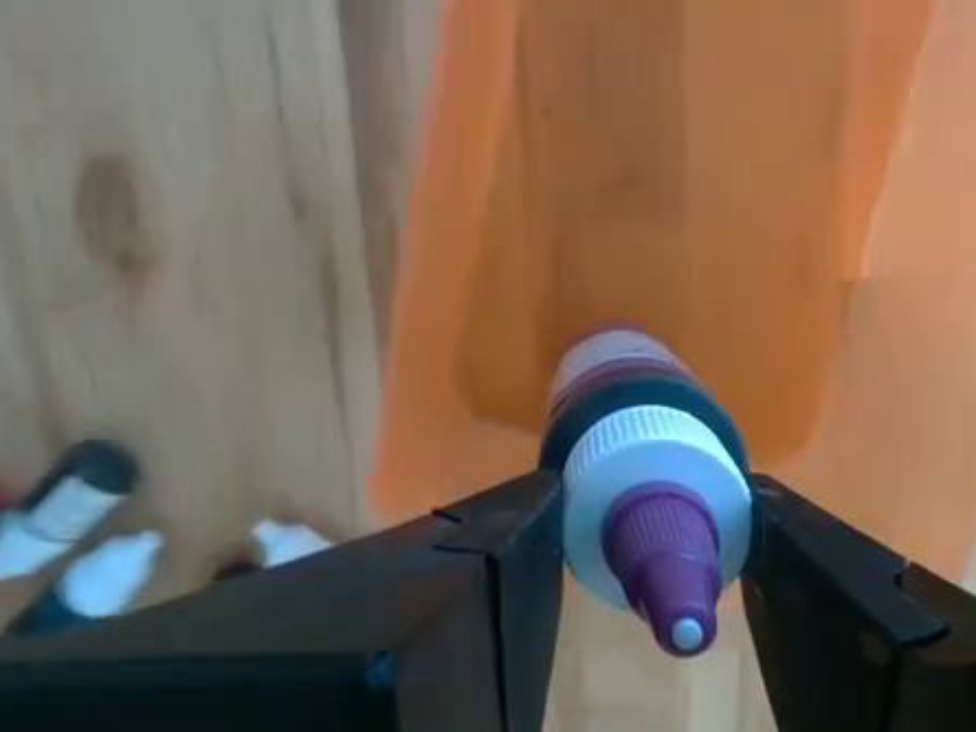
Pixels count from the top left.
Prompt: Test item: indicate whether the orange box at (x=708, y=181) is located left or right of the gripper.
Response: Right!

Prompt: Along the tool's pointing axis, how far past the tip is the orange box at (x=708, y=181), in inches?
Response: 4in from the fingertips.

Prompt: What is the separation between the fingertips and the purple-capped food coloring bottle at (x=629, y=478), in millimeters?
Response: I estimate 17mm.

